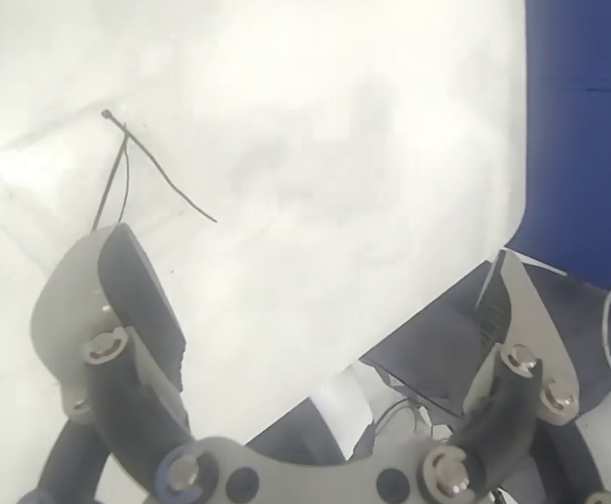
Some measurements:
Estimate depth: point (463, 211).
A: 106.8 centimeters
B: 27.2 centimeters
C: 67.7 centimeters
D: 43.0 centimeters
D

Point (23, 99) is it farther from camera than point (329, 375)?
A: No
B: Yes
A

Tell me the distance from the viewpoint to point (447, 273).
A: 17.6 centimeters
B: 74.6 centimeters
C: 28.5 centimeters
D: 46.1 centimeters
D

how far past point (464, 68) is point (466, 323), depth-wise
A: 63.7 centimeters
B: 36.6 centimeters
B

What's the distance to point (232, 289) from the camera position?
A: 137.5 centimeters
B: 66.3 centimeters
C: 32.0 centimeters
C

